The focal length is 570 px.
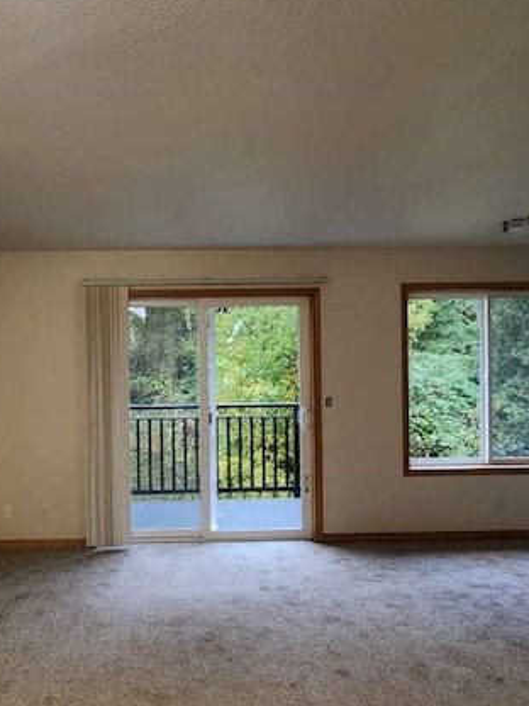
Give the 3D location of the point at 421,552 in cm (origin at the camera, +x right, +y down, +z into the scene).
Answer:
(109, 147, 441)

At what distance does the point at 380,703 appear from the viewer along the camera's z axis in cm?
243

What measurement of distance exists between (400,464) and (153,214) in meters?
2.79

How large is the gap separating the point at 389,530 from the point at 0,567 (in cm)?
293

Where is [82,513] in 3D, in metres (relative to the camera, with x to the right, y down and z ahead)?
(-1.42, 1.24, 4.16)

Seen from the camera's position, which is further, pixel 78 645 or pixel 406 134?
pixel 78 645

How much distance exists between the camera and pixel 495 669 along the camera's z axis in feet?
9.11

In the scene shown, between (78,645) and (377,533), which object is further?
(377,533)

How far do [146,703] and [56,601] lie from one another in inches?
45.6

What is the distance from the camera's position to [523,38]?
161 centimetres

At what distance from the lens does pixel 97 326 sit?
4.12 m

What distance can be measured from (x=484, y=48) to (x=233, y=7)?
71cm

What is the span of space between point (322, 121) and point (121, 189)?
1081 mm

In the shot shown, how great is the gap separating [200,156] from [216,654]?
2.28 m

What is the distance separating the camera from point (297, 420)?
15.3 ft

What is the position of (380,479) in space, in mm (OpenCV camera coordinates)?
(849, 1002, 4670)

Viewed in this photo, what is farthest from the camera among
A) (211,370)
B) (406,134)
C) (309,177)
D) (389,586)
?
(211,370)

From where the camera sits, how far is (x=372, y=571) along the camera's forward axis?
396 centimetres

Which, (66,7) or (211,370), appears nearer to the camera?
(66,7)

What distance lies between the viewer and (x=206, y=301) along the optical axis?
4.46 metres

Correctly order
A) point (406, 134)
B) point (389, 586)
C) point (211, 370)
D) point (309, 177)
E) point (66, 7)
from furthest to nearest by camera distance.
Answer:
point (211, 370) → point (389, 586) → point (309, 177) → point (406, 134) → point (66, 7)

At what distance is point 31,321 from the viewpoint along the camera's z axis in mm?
4099

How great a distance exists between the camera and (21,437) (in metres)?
4.08
